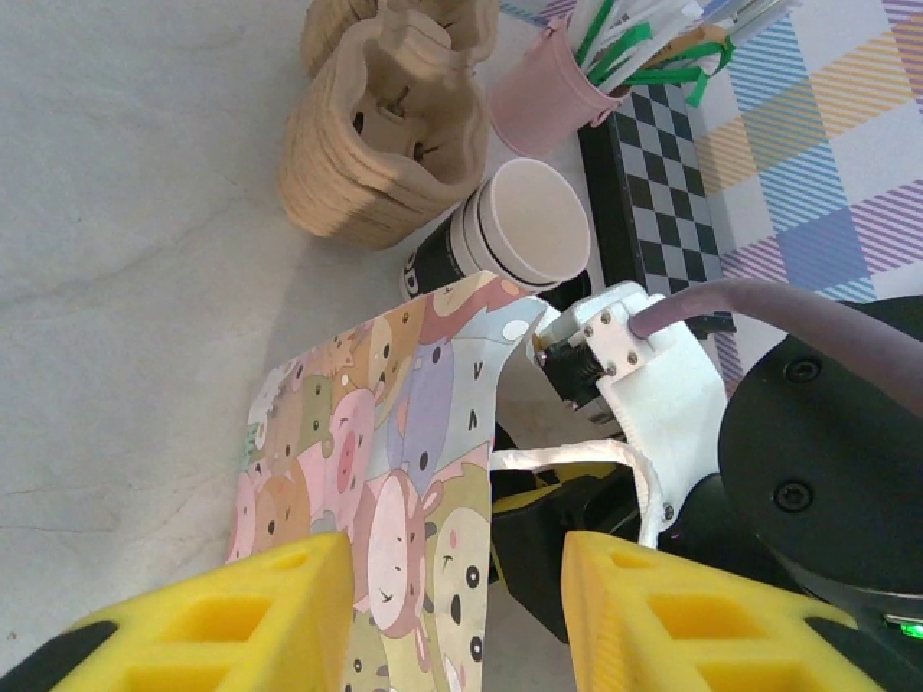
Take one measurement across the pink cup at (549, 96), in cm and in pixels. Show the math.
Actual size ≈ 8.5 cm
Endpoints: (518, 65), (581, 127)
Apparent size = √((581 − 518)² + (127 − 65)²) = 88 px
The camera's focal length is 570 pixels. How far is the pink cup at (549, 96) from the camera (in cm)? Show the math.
Distance from the camera = focal length × actual size / apparent size = 570 × 8.5 / 88 = 55.1 cm
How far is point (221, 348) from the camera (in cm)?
38.1
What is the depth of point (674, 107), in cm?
73.4
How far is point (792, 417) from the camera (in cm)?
10.5
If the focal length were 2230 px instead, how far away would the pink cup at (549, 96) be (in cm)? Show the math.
Distance from the camera = focal length × actual size / apparent size = 2230 × 8.5 / 88 = 215.4 cm
